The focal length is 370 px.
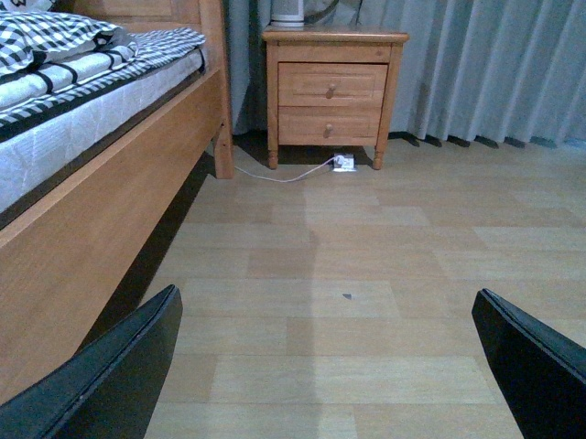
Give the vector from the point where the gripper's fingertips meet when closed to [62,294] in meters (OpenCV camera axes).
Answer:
(-0.259, 0.054, 0.292)

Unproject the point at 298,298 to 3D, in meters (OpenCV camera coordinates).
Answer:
(0.012, 0.168, 0.833)

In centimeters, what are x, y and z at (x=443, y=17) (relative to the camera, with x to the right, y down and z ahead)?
(59.0, -81.0, 141.5)

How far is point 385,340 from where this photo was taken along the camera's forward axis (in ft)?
2.399

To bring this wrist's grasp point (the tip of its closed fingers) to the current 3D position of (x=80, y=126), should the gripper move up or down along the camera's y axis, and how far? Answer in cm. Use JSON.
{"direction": "up", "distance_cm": 13.8}

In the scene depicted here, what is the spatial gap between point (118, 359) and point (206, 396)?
2.042 ft

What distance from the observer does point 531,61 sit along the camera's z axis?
60.17 inches

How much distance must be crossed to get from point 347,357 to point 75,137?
57.4cm

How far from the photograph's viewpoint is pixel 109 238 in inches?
19.35

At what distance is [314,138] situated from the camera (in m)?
1.354

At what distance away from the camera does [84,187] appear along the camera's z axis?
42.1 centimetres

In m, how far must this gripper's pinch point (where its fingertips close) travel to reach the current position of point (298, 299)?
0.744

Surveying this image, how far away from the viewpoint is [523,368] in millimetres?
81

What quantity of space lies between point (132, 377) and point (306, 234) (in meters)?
0.977

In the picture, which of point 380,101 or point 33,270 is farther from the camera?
point 380,101

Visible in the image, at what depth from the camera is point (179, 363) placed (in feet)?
2.113

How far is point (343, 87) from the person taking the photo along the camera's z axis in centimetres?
126.5

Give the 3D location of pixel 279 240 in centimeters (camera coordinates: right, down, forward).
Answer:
(-3.6, 4.3, 102.7)

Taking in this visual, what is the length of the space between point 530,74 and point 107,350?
1951 millimetres

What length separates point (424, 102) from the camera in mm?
1587

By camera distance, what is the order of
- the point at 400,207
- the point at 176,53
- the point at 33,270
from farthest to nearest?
the point at 400,207 > the point at 176,53 > the point at 33,270

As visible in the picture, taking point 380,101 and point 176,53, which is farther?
point 380,101

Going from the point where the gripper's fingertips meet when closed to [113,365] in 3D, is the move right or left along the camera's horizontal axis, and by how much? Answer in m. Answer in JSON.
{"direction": "left", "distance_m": 0.043}

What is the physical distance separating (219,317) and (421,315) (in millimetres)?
438

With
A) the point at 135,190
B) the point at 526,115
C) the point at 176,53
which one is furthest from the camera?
the point at 526,115

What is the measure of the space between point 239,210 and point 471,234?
70.3cm

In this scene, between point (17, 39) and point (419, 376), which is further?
point (419, 376)
